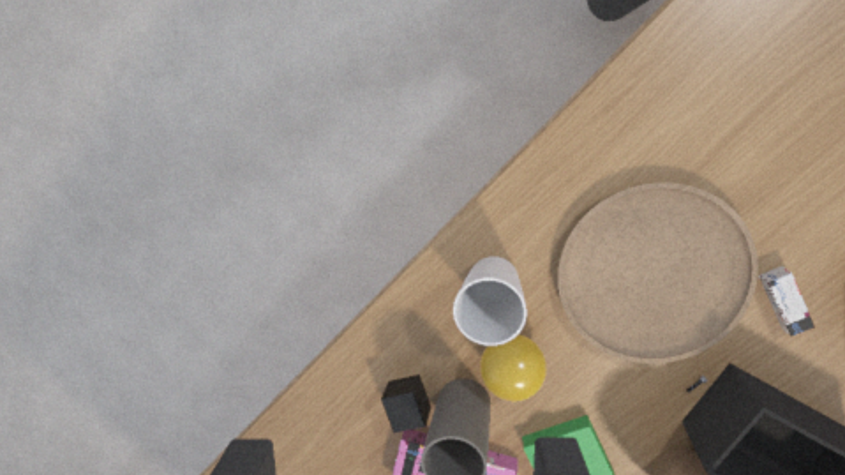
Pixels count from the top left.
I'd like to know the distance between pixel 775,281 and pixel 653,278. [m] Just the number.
0.09
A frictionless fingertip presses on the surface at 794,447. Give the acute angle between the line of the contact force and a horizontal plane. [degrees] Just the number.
90
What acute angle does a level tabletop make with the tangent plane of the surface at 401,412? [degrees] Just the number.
0
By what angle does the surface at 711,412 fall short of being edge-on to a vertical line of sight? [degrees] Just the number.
0
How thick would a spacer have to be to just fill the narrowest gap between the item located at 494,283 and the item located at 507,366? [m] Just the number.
0.02
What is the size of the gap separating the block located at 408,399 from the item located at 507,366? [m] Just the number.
0.06
